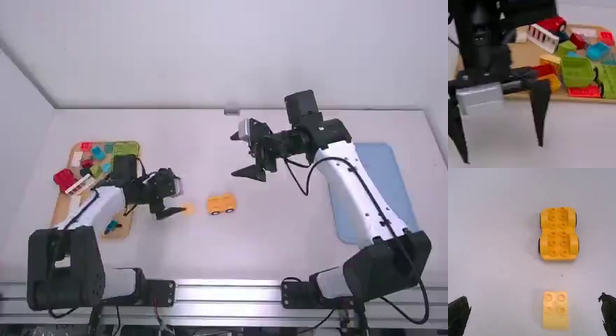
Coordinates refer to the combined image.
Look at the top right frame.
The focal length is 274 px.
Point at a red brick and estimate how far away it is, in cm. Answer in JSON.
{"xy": [584, 92], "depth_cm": 56.4}
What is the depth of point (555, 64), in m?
0.59
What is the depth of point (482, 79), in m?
0.26
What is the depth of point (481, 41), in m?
0.31
